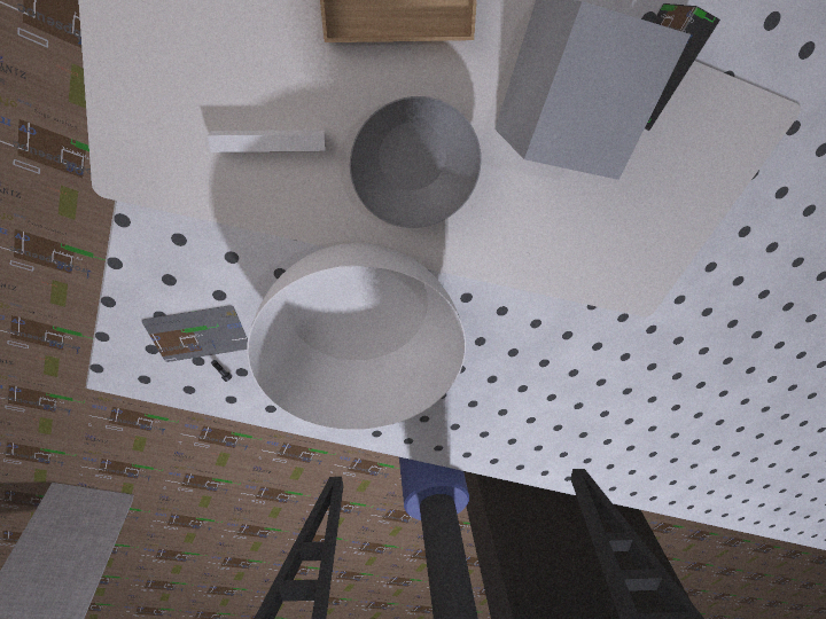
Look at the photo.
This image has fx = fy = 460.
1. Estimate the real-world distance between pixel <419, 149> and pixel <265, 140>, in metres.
~0.115 meters
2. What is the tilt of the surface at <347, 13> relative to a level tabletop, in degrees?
~0°
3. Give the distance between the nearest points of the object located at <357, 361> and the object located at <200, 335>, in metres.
~0.041 meters
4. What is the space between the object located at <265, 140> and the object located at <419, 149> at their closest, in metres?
~0.022 meters
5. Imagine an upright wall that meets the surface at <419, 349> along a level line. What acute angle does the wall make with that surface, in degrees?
~28°
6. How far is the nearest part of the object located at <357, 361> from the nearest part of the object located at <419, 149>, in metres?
~0.019 meters
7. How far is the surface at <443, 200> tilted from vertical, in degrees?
~44°
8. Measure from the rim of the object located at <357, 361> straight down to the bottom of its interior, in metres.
~0.073 meters
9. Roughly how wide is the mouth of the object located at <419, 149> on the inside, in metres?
~0.097 meters
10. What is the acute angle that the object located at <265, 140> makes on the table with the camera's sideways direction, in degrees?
~1°
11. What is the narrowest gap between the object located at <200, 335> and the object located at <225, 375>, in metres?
~0.005 meters
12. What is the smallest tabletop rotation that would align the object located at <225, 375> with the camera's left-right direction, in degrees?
~69°
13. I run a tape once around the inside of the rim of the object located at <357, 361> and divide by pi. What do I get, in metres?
~0.176 meters
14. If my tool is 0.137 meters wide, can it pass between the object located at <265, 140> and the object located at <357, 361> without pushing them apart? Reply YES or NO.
NO
